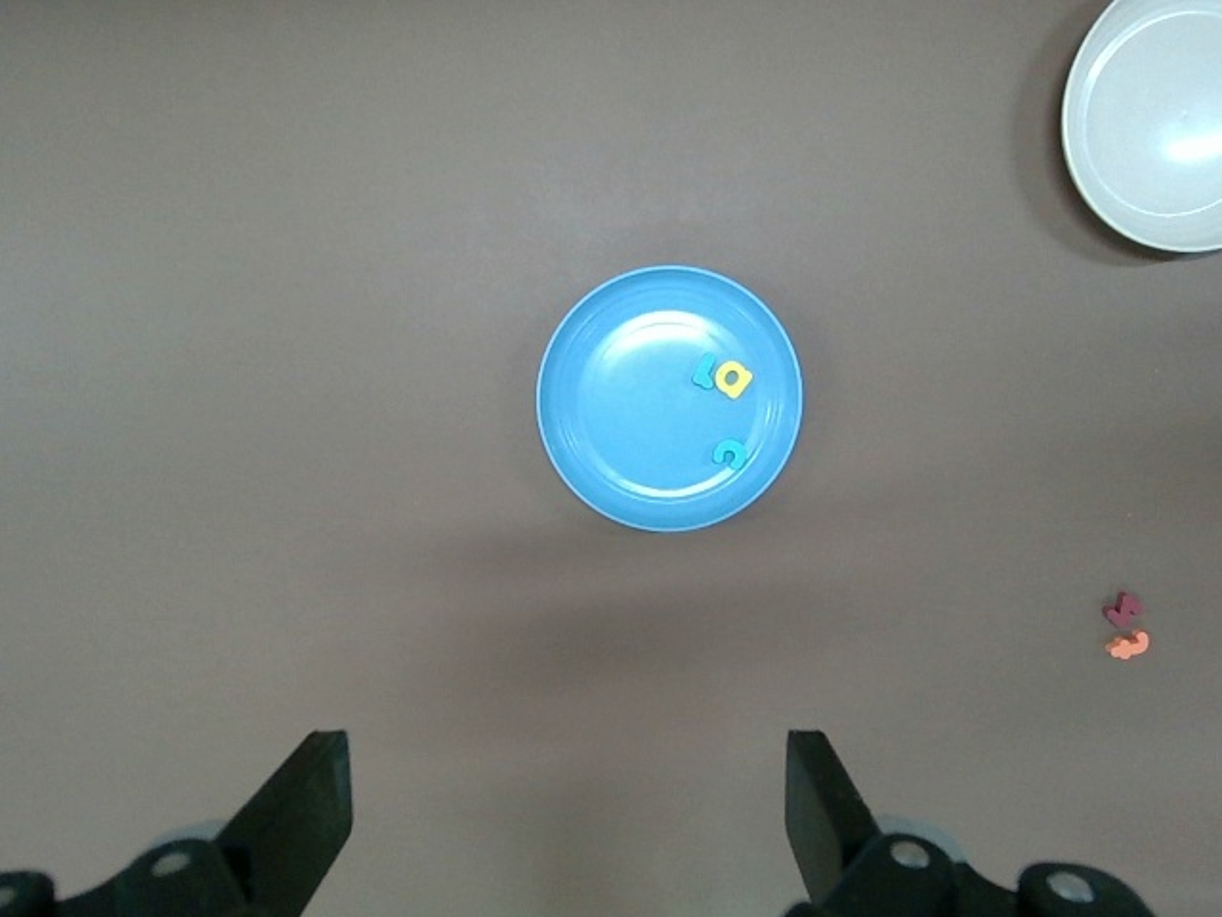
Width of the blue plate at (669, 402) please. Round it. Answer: I'd estimate 20 centimeters.
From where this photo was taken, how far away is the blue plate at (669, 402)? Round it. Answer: Approximately 57 centimeters.
